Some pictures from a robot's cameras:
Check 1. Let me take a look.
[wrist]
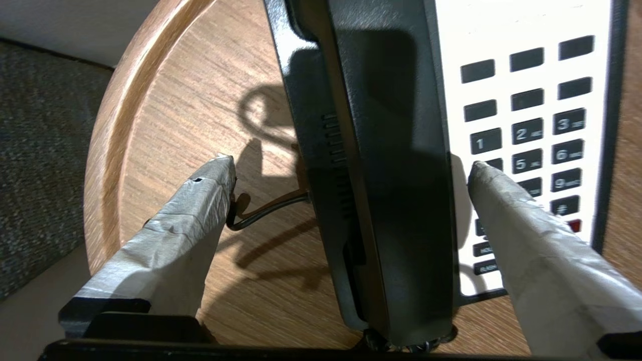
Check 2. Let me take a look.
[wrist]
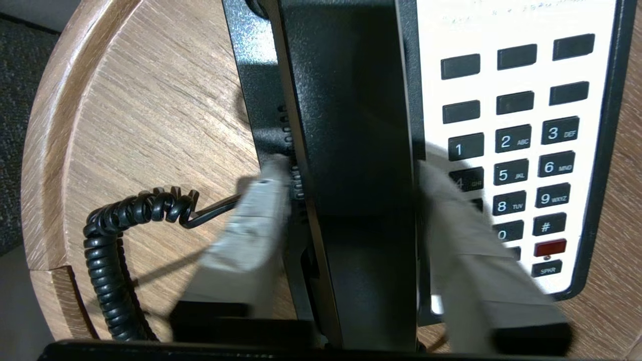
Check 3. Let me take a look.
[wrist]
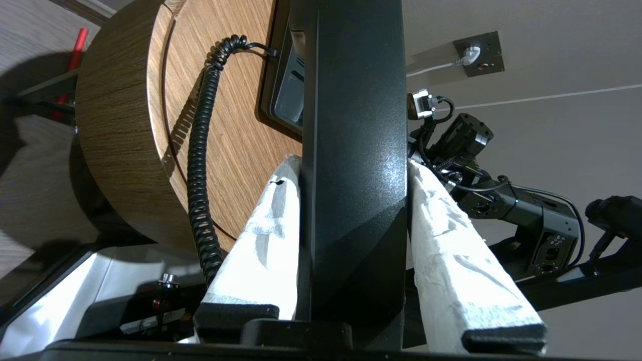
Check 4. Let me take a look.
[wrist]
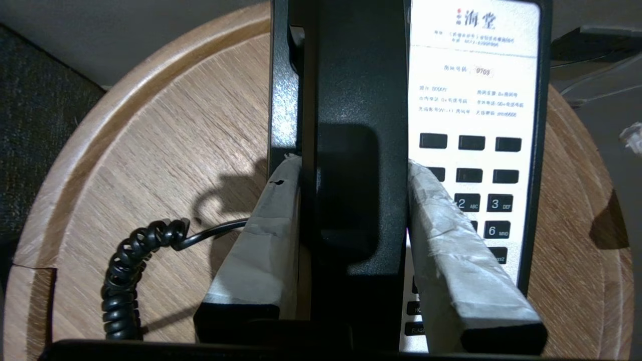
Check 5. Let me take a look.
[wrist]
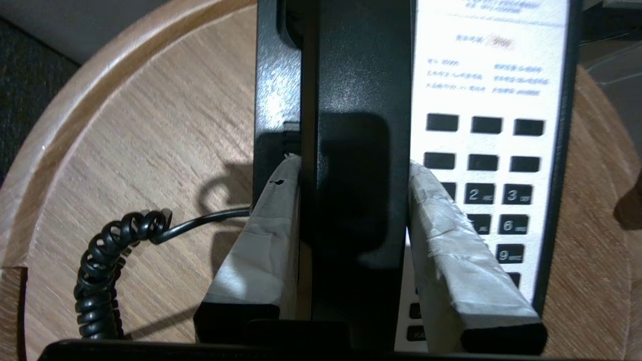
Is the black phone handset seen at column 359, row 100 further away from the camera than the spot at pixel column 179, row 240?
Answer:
no
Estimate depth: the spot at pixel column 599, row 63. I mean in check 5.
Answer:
70.0 cm
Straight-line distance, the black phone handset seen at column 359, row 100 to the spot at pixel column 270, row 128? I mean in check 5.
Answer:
7.6 cm
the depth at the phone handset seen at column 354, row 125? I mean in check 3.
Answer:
9.7 cm
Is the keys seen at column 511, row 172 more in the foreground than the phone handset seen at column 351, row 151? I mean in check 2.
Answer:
no
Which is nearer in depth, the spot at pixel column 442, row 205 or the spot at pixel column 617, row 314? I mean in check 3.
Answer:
the spot at pixel column 442, row 205
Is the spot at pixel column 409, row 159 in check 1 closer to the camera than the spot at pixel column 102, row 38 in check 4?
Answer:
yes
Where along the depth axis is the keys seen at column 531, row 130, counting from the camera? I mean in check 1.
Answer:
13.1 cm
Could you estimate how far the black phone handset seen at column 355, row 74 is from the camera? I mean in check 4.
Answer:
9.6 cm
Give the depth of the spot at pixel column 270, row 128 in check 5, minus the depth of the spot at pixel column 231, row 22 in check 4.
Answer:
-4.6 cm
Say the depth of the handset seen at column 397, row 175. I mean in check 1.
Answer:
12.3 cm
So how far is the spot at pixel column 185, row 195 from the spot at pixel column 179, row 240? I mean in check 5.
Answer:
2.6 cm
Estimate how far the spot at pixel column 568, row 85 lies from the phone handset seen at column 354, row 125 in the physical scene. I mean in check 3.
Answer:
102.2 cm
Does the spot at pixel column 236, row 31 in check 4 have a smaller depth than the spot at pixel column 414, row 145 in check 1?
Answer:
no
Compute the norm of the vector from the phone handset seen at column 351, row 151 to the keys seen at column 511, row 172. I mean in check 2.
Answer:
8.3 cm
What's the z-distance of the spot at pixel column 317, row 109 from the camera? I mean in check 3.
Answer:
9.7 cm
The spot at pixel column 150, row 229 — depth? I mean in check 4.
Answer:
18.5 cm
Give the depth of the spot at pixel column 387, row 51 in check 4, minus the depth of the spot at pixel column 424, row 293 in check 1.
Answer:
-4.8 cm
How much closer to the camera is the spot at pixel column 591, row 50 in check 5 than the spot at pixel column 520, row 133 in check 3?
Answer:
30.8 cm
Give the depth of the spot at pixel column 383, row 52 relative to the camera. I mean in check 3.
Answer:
10.0 cm
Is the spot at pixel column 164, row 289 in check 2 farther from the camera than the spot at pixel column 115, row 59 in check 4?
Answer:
no
